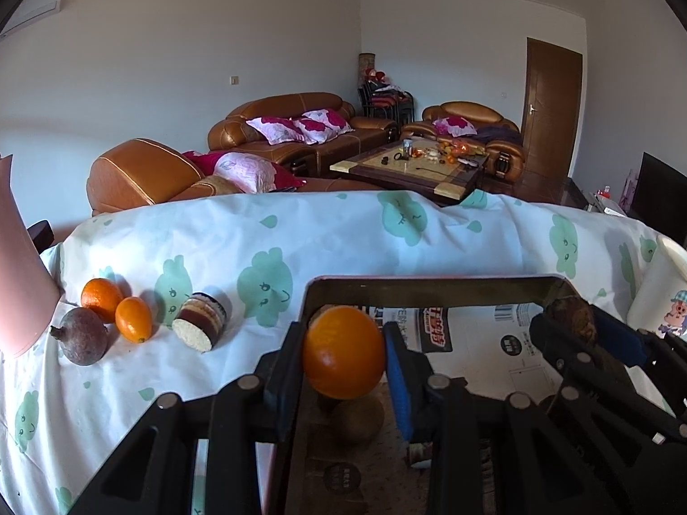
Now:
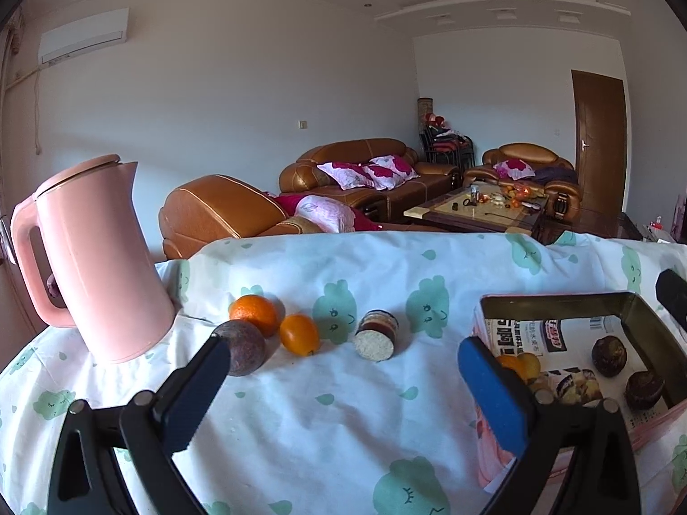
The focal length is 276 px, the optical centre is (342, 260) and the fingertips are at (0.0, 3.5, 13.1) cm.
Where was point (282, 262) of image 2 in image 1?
[128, 240]
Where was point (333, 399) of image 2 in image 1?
[153, 394]
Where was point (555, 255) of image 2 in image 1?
[448, 221]
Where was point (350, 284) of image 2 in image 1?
[186, 260]
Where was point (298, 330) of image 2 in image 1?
[128, 317]
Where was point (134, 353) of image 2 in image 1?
[26, 345]
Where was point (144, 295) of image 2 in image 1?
[26, 286]
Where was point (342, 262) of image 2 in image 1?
[180, 235]
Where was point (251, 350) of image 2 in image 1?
[85, 341]
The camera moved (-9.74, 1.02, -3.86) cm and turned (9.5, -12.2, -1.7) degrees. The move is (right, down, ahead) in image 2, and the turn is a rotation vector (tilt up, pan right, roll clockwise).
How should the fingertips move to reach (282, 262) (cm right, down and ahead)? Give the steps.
Same point in image 1: (128, 240)
Lens distortion: too large to triangulate
Estimated depth ≈ 29.5 cm
Right of the camera ≈ -6.6 cm
Down from the camera ≈ 0.3 cm
Offset = (right, down, depth) - fingertips = (-6.6, 0.3, 29.5) - (0.0, 3.5, 13.1) = (-6.6, -3.2, 16.4) cm
Between the fingers? no
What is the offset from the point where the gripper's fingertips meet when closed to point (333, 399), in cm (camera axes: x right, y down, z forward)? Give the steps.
Same point in image 1: (153, 394)
Lens distortion: too large to triangulate
Estimated depth ≈ 18.8 cm
Right of the camera ≈ -0.7 cm
Down from the camera ≈ 10.4 cm
Offset = (right, down, depth) - fingertips = (-0.7, 10.4, 18.8) - (0.0, 3.5, 13.1) = (-0.7, 6.9, 5.7) cm
Between the fingers? no
